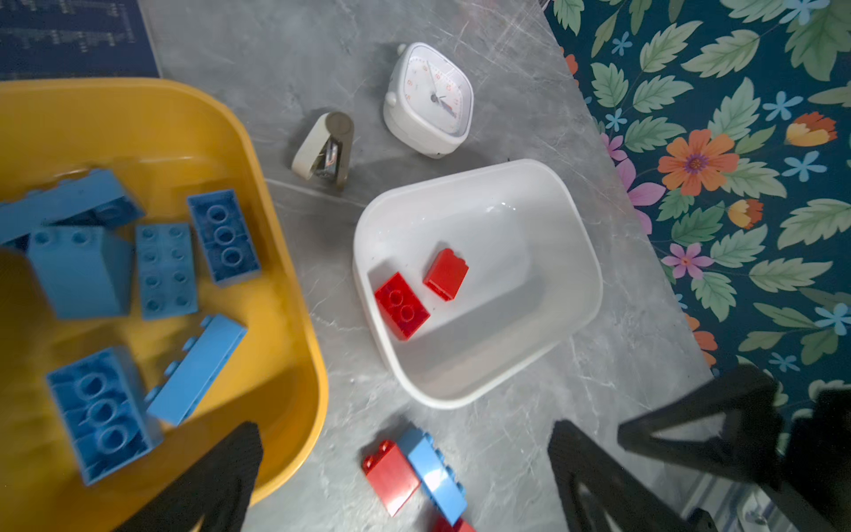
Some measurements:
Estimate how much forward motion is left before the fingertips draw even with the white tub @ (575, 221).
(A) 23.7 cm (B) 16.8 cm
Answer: (A)
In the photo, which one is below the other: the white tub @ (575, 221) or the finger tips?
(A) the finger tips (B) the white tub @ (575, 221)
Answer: (A)
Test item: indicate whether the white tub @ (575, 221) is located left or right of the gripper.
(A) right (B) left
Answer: (A)
